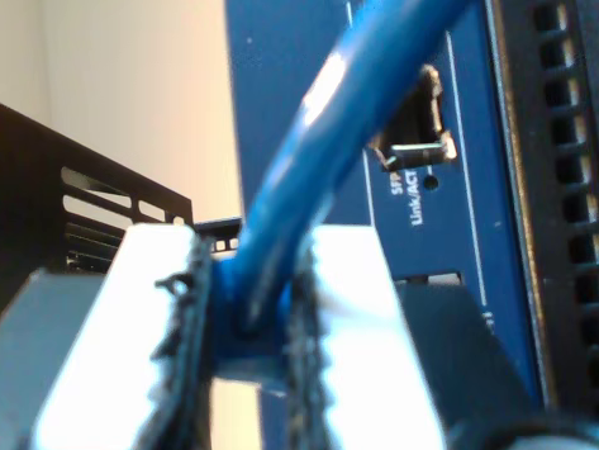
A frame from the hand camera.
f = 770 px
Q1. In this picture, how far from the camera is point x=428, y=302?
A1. 90 millimeters.

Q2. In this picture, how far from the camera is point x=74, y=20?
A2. 3264 millimeters.

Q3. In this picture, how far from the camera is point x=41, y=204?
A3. 376 millimeters.

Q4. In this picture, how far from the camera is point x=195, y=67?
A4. 2919 millimeters.

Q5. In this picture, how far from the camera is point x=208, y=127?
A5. 2826 millimeters.

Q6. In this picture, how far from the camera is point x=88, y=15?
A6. 3243 millimeters.

